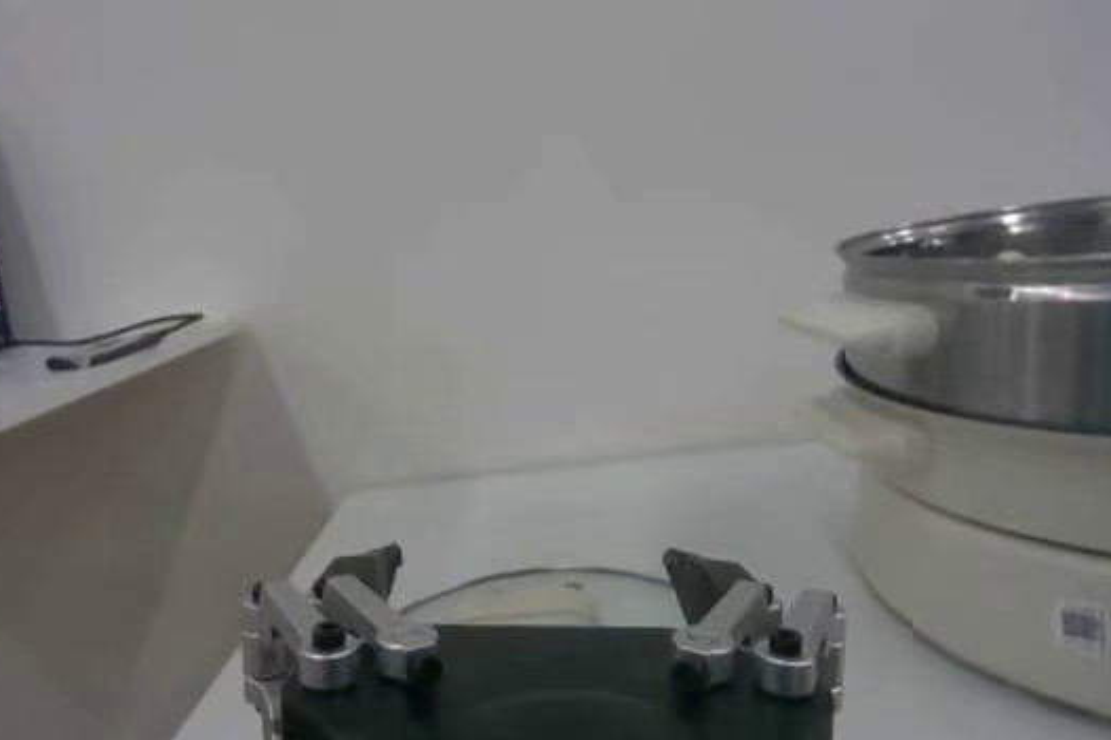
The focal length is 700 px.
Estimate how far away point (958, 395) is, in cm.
33.6
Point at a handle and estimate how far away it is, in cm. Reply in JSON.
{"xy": [890, 327], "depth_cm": 34.1}
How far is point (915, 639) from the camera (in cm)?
40.4
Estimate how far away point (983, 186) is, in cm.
63.6
